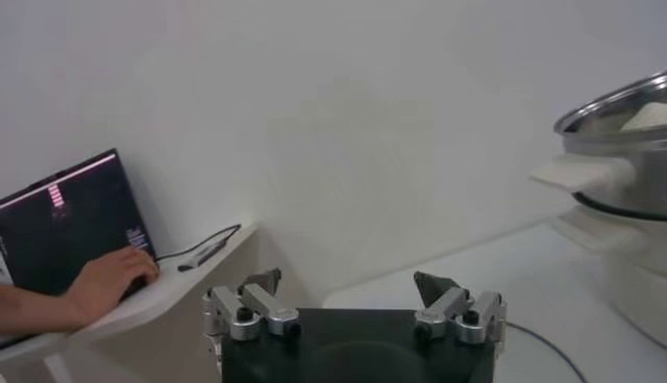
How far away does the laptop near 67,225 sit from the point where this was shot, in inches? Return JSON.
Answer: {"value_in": 29.1}
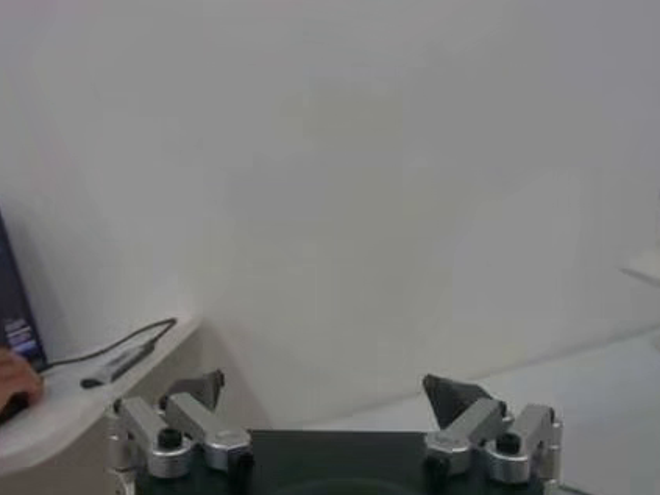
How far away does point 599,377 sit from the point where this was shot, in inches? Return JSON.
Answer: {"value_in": 22.8}
